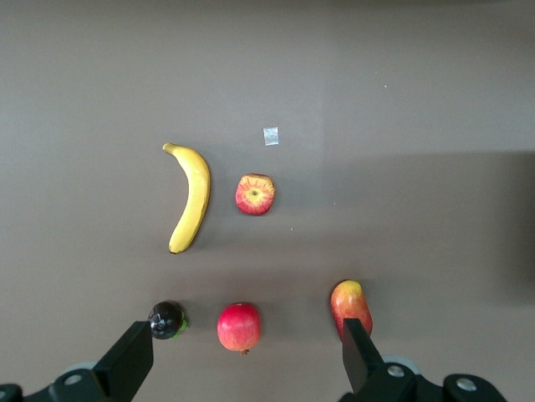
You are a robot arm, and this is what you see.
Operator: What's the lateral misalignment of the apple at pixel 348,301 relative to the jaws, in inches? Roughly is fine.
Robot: My estimate is 6 in to the right.
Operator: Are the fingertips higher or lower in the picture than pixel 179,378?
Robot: The fingertips are higher in the picture.
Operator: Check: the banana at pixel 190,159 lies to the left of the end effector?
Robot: yes
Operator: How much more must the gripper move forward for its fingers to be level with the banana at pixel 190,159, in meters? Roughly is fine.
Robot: Estimated 0.39 m.
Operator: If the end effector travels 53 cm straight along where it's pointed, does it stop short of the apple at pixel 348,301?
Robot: no
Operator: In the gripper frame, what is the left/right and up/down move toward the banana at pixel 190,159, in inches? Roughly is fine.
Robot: Move 5 in to the left and 4 in up.
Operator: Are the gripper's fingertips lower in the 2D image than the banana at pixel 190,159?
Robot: Yes.
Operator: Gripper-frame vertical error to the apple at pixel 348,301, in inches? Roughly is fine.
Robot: The up/down move of the end effector in its own frame that lines it up with the apple at pixel 348,301 is 5 in down.
